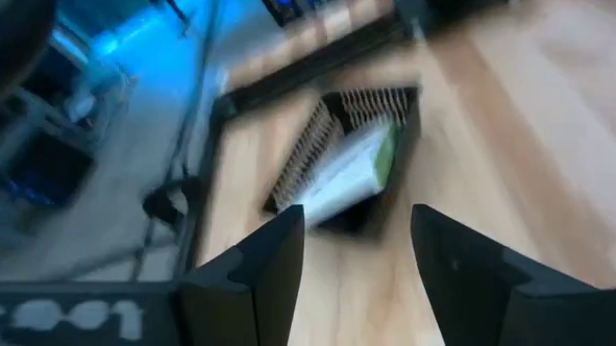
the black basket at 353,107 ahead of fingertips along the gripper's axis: 23.6 centimeters.
